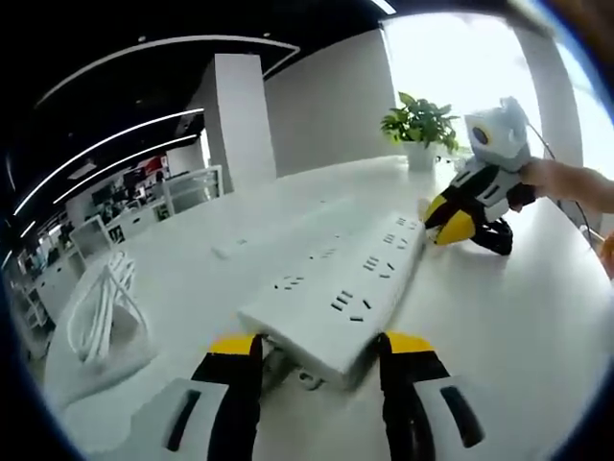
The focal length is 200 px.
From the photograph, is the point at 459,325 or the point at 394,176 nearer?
the point at 459,325

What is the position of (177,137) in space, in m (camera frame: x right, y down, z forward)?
(-3.259, -2.439, 3.496)

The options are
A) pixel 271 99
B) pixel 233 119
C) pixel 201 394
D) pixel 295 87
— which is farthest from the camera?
pixel 271 99

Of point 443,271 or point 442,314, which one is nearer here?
point 442,314

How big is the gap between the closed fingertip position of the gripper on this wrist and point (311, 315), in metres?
0.023

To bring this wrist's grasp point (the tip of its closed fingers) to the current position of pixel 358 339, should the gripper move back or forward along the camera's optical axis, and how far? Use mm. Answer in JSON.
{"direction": "back", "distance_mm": 32}

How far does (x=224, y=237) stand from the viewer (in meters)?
0.327

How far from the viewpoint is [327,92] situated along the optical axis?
7.108ft

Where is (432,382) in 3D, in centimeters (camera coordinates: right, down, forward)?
(4.3, 5.3, 5.3)

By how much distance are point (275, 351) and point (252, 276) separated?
11.6 cm

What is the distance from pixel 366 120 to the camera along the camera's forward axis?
2061mm

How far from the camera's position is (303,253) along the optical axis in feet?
0.763

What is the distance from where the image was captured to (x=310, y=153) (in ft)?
9.145

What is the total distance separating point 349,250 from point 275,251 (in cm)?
12.4

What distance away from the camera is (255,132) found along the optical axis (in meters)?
2.246

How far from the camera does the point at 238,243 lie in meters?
0.295

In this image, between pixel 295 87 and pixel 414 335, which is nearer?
pixel 414 335

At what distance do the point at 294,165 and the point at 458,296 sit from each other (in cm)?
324.3

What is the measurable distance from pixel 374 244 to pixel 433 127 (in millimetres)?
794

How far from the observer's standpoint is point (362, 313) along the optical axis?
0.107 meters

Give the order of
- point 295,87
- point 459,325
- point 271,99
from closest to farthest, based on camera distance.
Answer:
point 459,325
point 295,87
point 271,99

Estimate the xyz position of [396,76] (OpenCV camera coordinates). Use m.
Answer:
(0.917, -1.884, 1.609)

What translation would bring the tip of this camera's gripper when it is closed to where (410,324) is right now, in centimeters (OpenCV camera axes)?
(6.9, 0.8, 0.1)

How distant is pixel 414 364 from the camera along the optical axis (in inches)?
2.67

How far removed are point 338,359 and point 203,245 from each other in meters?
0.307

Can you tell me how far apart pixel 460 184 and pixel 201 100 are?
318.3cm

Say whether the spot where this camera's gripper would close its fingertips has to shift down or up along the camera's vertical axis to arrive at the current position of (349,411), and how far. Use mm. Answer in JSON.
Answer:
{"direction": "down", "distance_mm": 39}
